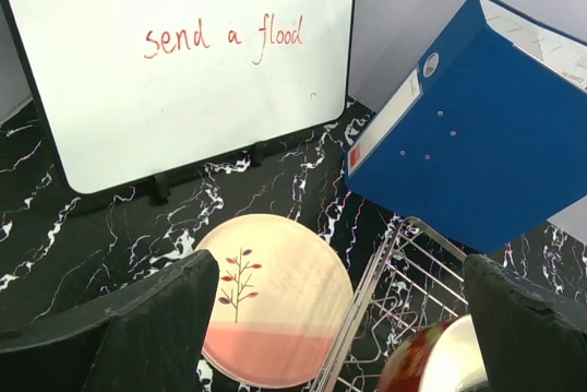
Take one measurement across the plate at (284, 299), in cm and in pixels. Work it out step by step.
True size ~ 20.7 cm
Opposite edges: (272, 215), (281, 386)
Size in the image = sqrt((281 - 272)**2 + (386 - 215)**2) = 171 px
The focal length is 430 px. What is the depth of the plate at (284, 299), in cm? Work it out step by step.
Distance from the camera = focal length * true size / size in the image = 430 * 20.7 / 171 = 52.1 cm
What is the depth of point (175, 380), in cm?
11.1
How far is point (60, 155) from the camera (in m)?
0.42
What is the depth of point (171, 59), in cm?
45.7
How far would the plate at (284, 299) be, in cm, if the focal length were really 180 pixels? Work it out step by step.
Distance from the camera = focal length * true size / size in the image = 180 * 20.7 / 171 = 21.8 cm
